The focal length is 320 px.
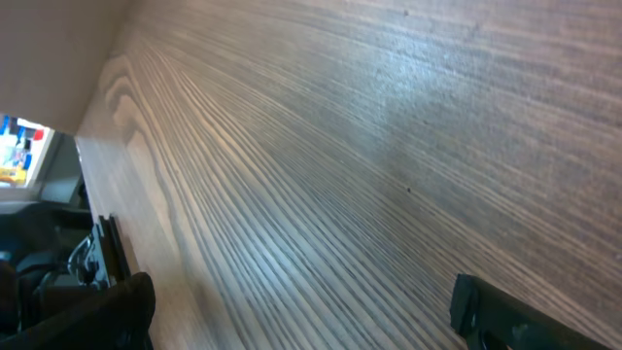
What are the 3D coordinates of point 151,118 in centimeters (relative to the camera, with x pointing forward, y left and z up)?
(43.8, 21.9, 7.9)

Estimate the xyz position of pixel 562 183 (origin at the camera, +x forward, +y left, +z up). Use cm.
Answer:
(12.9, -10.6, -0.4)

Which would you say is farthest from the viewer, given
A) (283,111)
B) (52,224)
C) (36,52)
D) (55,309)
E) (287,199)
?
(52,224)

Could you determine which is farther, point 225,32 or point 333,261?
point 225,32

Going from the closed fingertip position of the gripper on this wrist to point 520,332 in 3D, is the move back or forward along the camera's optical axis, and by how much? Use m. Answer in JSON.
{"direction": "back", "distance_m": 0.027}

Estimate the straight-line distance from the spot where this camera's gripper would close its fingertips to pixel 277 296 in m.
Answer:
0.133

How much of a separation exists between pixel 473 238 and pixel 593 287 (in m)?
0.043

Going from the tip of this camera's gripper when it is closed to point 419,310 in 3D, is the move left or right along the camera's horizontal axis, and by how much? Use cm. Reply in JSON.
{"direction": "right", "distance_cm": 5.5}

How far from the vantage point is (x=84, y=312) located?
0.067 metres

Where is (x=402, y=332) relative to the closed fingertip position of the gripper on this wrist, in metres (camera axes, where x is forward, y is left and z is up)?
(0.063, -0.048, -0.045)

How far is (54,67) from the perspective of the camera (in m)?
0.641

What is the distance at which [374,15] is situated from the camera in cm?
21.5

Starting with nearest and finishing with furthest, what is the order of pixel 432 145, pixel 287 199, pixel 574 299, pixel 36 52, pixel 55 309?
pixel 574 299 < pixel 432 145 < pixel 287 199 < pixel 55 309 < pixel 36 52

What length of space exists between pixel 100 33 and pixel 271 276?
0.695 m

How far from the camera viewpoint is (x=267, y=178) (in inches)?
9.85

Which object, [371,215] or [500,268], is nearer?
[500,268]

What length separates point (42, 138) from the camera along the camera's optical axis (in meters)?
1.680

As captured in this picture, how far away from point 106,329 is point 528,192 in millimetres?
159

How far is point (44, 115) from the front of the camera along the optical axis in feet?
2.220

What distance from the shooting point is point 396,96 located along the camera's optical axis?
0.624 ft

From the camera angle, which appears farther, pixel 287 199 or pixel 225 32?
pixel 225 32

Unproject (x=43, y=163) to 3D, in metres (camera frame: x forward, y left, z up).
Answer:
(1.733, 1.470, 0.059)

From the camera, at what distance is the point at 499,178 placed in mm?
145

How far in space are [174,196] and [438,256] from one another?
284 mm

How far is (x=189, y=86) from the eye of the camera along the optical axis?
0.380 m

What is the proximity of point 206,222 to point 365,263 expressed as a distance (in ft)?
0.560

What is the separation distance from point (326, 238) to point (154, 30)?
1.621ft
